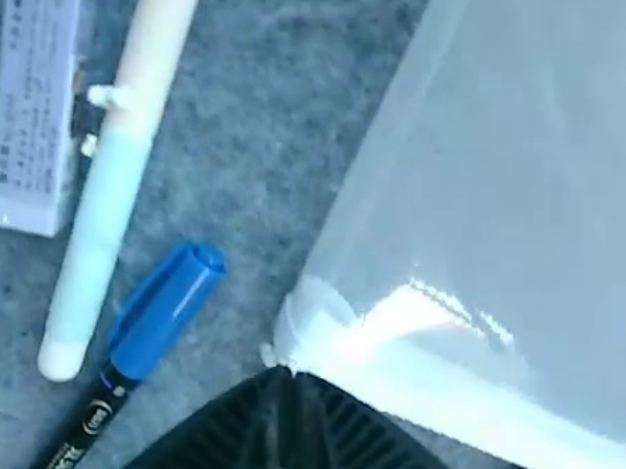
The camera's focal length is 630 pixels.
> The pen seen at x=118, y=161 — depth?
15.4 centimeters
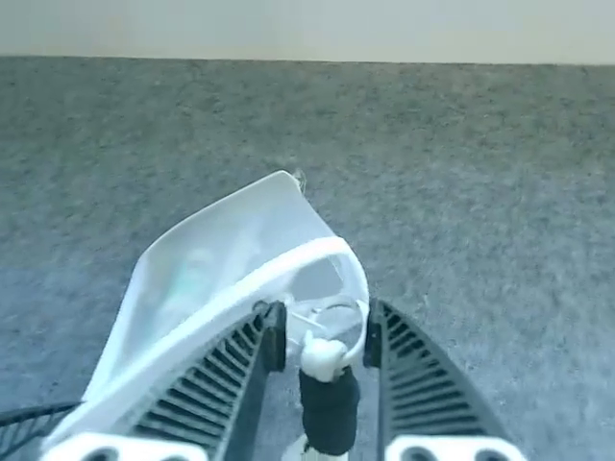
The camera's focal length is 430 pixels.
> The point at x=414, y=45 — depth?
38.9 centimeters
